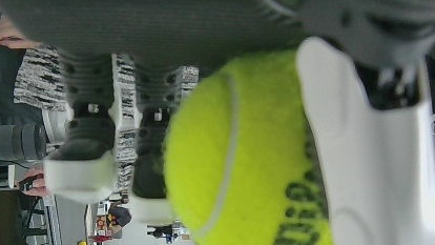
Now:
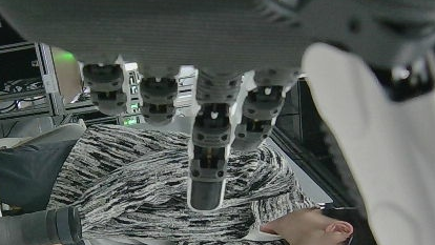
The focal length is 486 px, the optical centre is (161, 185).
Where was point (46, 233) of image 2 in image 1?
[11, 148]
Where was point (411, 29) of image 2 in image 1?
on the gripper
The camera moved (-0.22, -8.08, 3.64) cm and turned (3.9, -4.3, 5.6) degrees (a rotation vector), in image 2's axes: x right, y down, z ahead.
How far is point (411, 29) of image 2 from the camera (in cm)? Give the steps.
Same point in image 1: it moves with the camera, so can't triangulate
Estimated depth ≈ 7.4 cm
